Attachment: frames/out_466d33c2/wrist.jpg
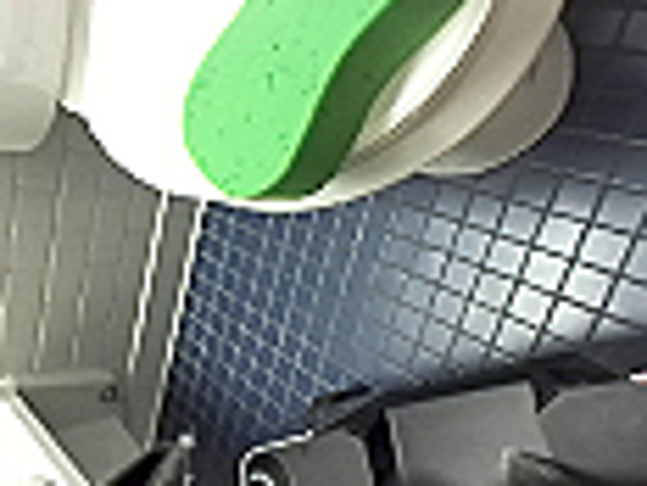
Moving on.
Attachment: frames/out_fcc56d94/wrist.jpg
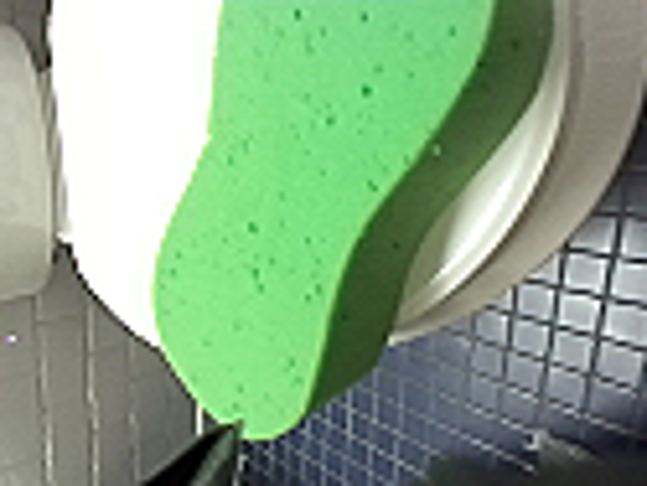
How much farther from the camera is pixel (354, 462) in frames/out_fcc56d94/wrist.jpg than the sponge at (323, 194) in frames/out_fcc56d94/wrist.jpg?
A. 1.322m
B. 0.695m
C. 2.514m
B.
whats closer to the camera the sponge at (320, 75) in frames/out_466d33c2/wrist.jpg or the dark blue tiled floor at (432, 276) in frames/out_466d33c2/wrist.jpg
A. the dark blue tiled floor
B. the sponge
B.
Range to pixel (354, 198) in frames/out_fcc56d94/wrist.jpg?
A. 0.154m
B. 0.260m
A.
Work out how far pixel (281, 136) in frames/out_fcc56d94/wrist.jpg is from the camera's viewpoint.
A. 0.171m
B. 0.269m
A.
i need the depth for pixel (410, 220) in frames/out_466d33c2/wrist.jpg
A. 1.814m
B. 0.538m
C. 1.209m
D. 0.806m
D.
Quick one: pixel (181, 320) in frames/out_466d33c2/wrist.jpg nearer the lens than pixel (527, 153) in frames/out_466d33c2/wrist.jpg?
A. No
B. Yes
A.
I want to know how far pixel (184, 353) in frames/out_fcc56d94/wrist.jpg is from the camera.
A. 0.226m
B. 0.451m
A.
